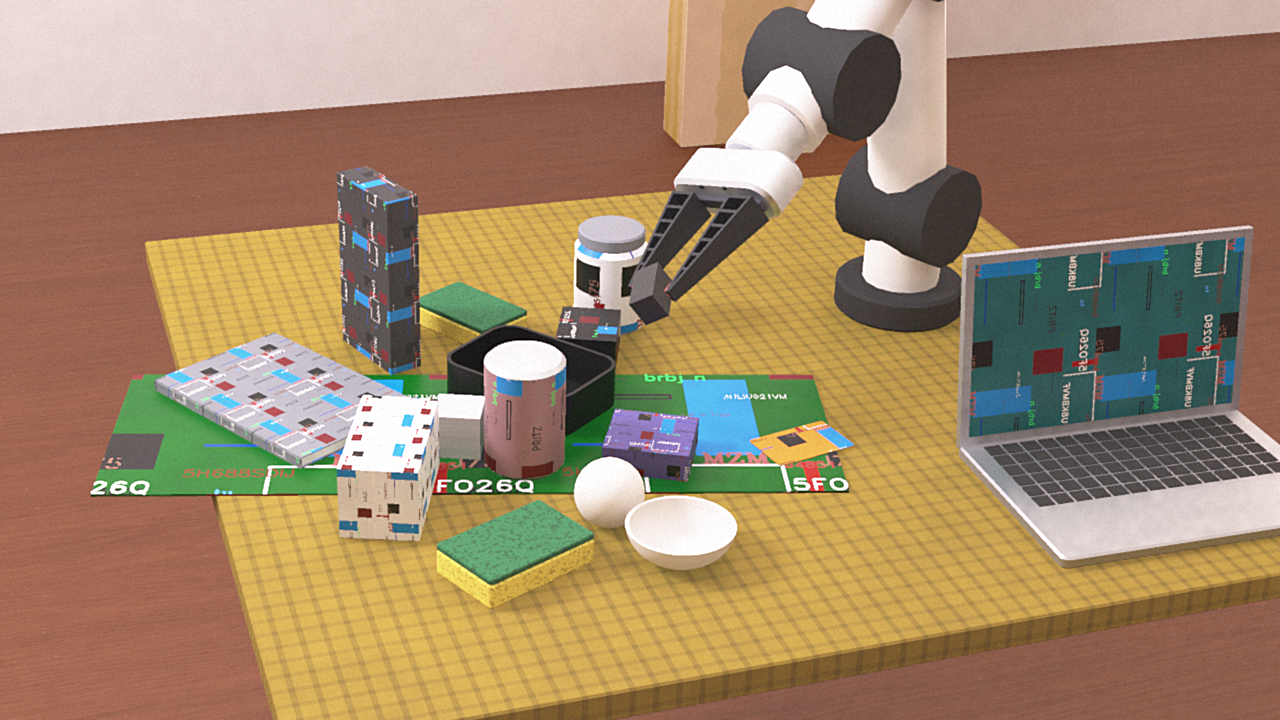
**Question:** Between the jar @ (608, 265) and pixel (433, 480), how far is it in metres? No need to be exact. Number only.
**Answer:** 0.4

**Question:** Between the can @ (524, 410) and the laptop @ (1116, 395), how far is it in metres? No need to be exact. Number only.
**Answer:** 0.6

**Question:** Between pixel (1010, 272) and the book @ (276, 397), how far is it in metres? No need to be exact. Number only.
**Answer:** 0.7

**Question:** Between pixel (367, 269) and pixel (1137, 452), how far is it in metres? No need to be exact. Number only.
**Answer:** 0.8

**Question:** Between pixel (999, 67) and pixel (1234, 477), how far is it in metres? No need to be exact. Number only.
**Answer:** 3.4

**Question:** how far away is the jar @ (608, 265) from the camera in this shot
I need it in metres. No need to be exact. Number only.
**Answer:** 2.0

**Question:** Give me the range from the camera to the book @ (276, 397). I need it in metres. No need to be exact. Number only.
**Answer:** 1.9

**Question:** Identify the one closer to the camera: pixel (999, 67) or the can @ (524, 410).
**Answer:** can @ (524, 410)

